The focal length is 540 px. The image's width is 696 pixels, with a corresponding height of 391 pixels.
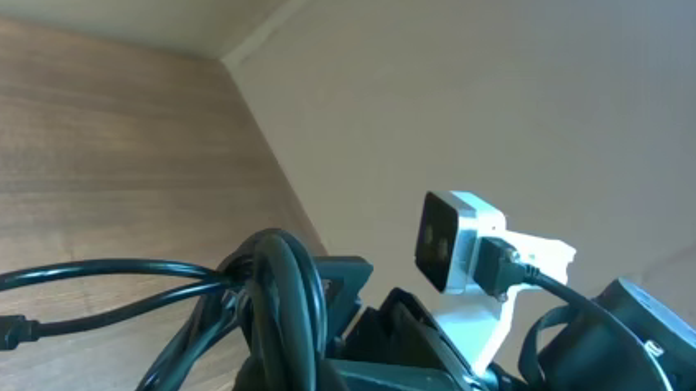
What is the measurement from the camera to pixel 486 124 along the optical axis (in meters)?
0.82

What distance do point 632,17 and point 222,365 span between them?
68.8cm

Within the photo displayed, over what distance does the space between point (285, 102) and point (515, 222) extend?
443 mm

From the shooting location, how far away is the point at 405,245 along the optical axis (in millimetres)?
879

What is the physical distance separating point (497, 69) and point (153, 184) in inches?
20.49

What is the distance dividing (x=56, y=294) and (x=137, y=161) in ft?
0.76

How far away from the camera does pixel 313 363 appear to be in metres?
0.09

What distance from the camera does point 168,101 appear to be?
2.611 ft

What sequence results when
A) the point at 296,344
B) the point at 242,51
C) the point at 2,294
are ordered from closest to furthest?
1. the point at 296,344
2. the point at 2,294
3. the point at 242,51

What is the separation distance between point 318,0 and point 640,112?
1.735ft

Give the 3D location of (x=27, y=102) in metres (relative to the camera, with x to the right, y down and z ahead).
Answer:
(-0.367, -0.106, 0.573)

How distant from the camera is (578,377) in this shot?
0.897 feet

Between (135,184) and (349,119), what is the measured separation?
0.39 metres

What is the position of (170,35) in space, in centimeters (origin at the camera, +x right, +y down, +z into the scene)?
(-29.1, -26.2, 84.5)

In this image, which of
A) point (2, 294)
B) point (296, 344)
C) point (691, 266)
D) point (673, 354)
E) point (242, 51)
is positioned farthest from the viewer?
point (242, 51)

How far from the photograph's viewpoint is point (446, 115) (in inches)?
33.27

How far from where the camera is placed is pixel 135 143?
0.69 m

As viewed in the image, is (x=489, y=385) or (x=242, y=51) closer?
(x=489, y=385)

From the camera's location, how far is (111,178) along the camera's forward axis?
0.62m

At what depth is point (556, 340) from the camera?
0.932 feet

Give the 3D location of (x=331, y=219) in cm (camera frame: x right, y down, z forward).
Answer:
(-3.2, 4.2, 93.2)

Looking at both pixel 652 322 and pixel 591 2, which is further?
pixel 591 2

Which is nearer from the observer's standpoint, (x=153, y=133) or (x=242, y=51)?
(x=153, y=133)
